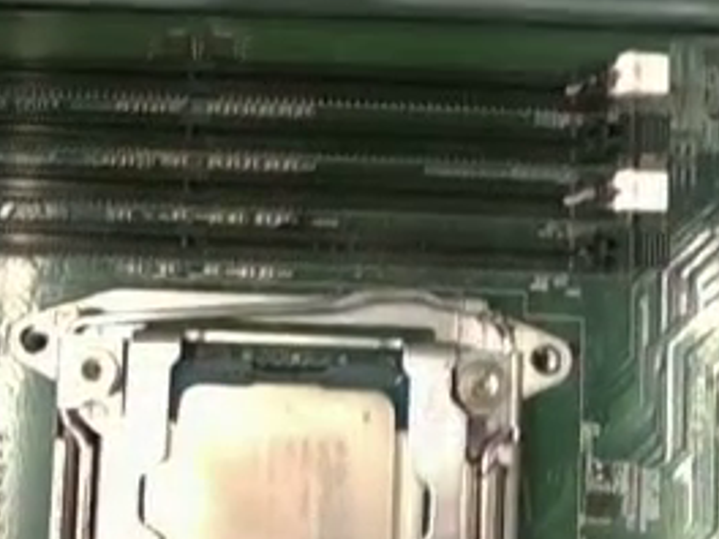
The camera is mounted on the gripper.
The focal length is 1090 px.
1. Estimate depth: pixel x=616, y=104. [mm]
193 millimetres
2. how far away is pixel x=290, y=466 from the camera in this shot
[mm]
188 millimetres
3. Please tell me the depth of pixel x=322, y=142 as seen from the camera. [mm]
201 millimetres
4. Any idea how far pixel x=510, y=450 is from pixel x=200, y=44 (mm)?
94 millimetres
